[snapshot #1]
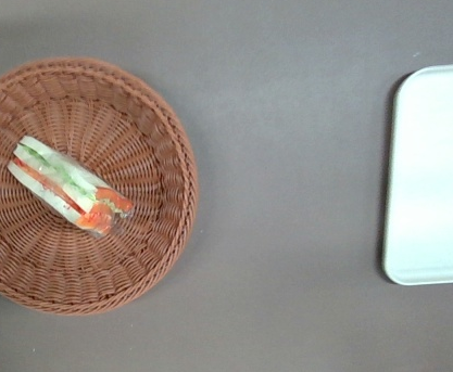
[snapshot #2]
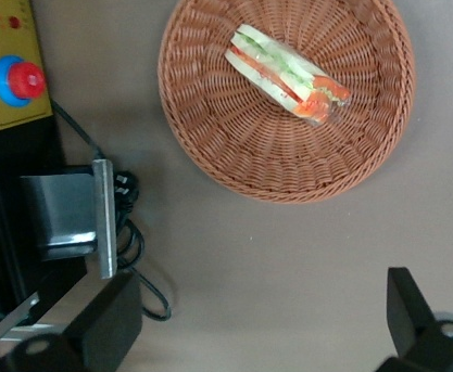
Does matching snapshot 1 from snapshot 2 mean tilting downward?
no
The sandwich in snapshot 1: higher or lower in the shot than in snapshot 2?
lower
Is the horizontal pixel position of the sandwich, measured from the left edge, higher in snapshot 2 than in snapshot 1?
yes
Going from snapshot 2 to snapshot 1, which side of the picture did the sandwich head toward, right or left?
left
